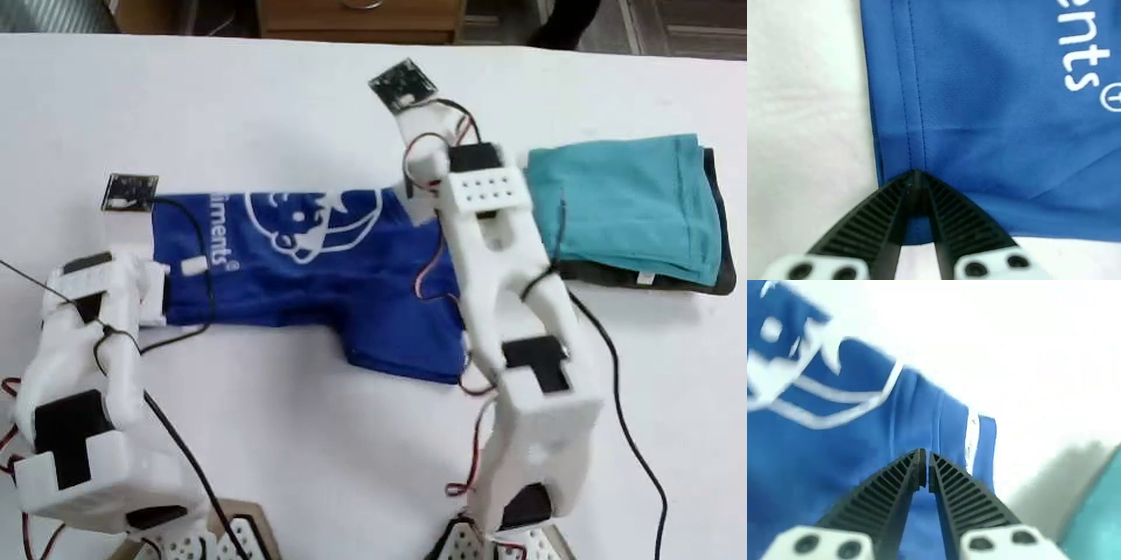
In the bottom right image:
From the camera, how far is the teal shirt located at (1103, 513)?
15.3 cm.
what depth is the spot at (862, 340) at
17.3 cm.
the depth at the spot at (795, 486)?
16.7 cm.
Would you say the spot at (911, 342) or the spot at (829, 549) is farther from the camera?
The spot at (911, 342).
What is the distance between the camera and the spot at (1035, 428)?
19.1 cm.
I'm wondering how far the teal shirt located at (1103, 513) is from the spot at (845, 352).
18.5 cm.
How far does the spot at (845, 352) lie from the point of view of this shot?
17.2 cm.
